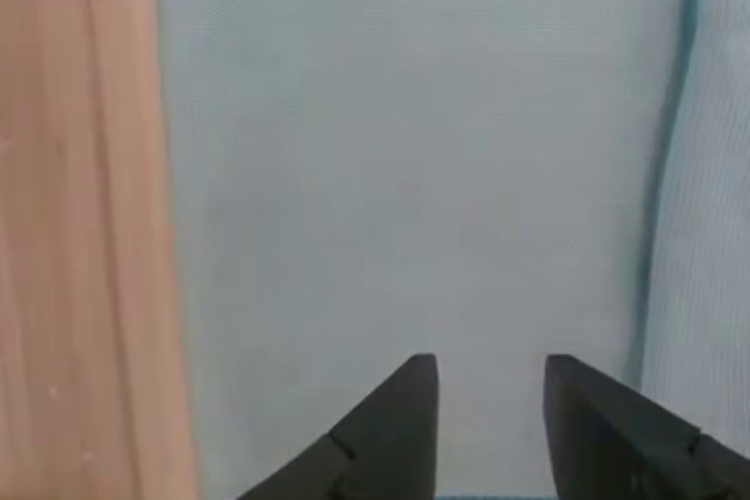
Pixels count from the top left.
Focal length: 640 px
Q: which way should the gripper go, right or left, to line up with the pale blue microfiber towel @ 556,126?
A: right
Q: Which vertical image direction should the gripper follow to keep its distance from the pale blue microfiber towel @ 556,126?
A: down
